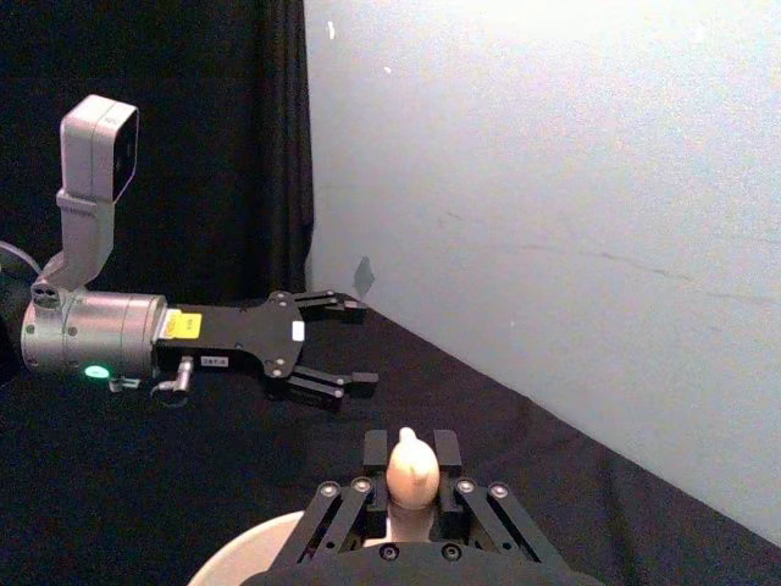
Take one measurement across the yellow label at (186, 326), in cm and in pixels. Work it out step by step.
Actual span ≈ 2.3 cm
Opposite edges: (166, 323), (200, 329)
Apparent span = √((200 - 166)² + (329 - 323)²) = 35 px
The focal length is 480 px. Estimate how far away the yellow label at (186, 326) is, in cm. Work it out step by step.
Distance = focal length × actual span / apparent span = 480 × 2.3 / 35 = 31.5 cm
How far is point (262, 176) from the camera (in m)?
0.939
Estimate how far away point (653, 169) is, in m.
0.400
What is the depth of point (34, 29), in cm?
70.9
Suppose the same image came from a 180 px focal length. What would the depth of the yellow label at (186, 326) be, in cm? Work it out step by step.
Distance = focal length × actual span / apparent span = 180 × 2.3 / 35 = 11.8 cm
